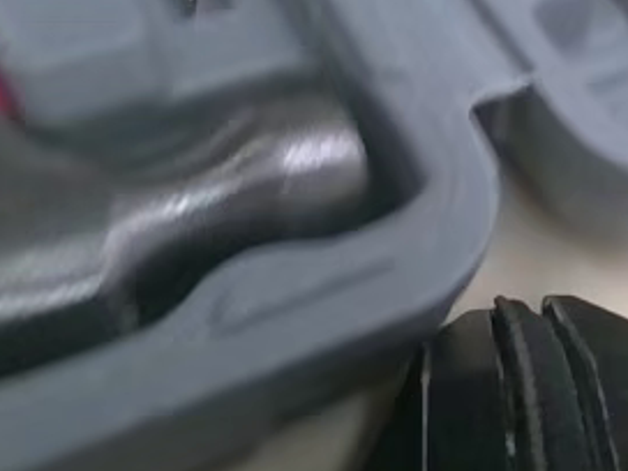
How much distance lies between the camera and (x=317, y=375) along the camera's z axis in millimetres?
78

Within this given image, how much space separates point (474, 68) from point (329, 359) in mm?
34

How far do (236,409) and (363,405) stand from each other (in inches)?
0.70

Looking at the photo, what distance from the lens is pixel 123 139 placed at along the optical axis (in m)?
0.096

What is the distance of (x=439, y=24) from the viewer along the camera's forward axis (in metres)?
0.093

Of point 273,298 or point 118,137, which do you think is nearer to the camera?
point 273,298

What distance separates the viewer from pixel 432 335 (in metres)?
0.081

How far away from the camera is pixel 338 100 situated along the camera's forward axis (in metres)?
0.089

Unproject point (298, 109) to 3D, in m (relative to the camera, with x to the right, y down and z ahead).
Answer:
(-0.001, -0.012, 0.086)

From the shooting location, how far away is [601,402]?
68mm

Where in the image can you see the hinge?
[492,139]

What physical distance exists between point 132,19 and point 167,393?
4.4cm

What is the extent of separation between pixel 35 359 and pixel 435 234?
34 millimetres

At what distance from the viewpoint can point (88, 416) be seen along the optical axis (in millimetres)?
69

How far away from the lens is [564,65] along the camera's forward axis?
0.090 m

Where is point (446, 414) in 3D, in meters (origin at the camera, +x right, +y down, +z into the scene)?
(0.010, 0.014, 0.071)
